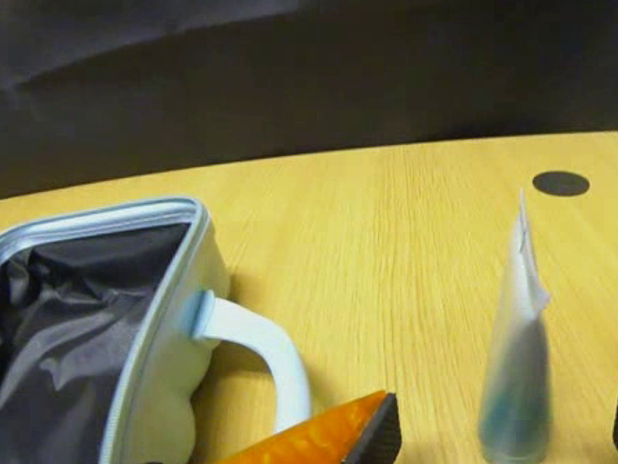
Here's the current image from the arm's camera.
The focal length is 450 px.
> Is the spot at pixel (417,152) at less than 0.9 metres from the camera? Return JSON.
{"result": true}
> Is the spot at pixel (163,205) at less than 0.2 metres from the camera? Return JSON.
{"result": false}
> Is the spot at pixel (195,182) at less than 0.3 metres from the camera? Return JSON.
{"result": false}
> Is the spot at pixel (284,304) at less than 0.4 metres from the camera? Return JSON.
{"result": true}
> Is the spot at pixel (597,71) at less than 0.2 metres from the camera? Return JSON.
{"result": false}
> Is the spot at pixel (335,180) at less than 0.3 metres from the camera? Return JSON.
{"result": false}
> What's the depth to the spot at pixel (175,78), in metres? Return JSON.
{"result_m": 0.480}
